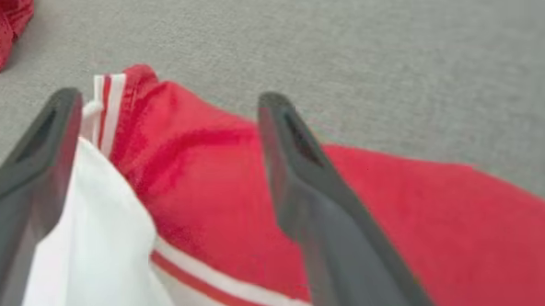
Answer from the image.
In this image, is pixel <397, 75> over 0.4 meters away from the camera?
No

